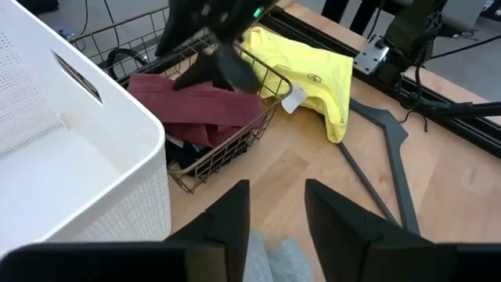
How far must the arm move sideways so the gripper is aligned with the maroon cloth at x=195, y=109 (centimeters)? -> 9.4 cm to the left.
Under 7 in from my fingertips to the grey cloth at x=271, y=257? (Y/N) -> N.
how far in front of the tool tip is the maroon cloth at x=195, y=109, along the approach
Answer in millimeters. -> Roughly 270 mm.
